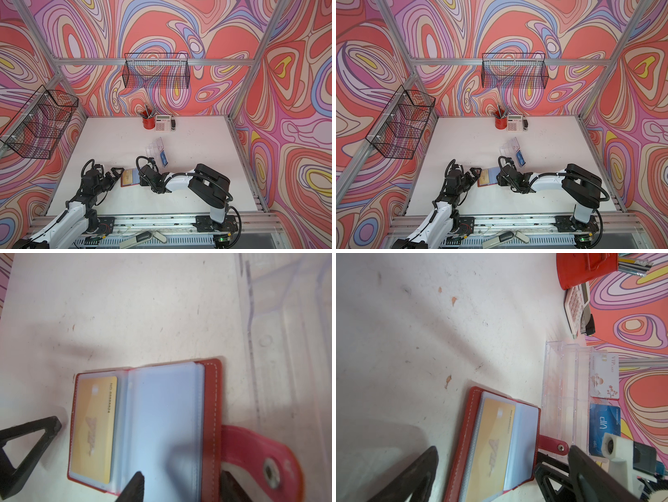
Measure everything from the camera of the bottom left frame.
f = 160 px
width of the red strap at 262,462? Reply in plain English.
=> 0.025 meters or so.
Determine whether the gold card at 93,428 or the red strap at 262,462 is closer to the camera. Reply in plain English.
=> The red strap, by the look of it.
Between the gold card at 93,428 and the red strap at 262,462, how far is it? Reply in plain English.
=> About 0.143 meters, straight-line.
